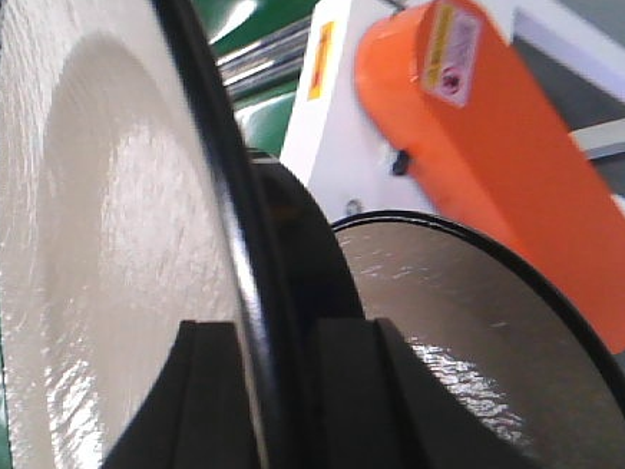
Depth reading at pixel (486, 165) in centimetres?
about 59.2 cm
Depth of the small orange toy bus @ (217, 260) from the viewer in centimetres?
no small orange toy bus visible
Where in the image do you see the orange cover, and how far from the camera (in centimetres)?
(496, 148), 60.2 cm
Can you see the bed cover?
no
